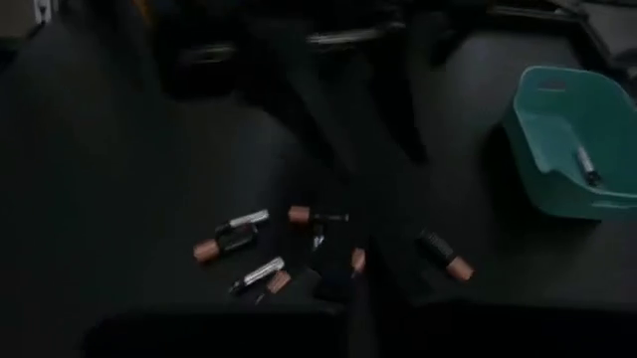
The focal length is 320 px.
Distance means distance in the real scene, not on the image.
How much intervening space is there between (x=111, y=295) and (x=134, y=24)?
1.155 ft

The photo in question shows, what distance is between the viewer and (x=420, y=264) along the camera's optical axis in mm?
271

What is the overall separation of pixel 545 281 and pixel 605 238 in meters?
0.087

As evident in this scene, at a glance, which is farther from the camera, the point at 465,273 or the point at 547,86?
the point at 547,86

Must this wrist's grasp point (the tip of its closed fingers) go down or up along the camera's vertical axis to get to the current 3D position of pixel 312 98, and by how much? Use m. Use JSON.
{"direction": "up", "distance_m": 0.058}

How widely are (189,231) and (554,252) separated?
1.044 ft

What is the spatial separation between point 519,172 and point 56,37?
0.553 metres

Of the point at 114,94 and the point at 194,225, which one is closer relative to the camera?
the point at 194,225

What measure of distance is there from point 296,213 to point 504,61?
1.207 feet

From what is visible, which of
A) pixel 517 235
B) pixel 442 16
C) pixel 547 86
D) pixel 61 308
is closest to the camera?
pixel 442 16

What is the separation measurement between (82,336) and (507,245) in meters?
0.340

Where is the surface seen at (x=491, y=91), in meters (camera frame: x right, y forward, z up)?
(0.211, 0.400, 0.110)

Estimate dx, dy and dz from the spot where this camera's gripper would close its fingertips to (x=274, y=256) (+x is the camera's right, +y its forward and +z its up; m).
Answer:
(-0.048, 0.155, -0.042)

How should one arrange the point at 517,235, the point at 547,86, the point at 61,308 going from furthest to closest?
the point at 547,86, the point at 517,235, the point at 61,308

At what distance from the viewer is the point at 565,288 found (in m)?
0.268

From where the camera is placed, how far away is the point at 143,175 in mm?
297

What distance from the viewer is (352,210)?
11.55 inches

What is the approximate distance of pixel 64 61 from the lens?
1.221ft

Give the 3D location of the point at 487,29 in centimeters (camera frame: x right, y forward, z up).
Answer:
(24.7, 47.8, 22.5)

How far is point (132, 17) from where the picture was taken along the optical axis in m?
0.427

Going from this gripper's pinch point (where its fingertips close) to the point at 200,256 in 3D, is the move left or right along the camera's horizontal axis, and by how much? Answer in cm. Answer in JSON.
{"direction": "left", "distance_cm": 10.2}

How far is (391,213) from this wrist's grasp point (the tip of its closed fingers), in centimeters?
19.4

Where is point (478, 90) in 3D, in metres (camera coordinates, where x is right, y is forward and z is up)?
(0.194, 0.399, 0.111)

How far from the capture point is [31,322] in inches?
8.85

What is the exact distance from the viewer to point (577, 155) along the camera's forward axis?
34.2 centimetres

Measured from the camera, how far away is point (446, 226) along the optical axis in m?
0.292

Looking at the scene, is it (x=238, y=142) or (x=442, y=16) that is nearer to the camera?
(x=442, y=16)
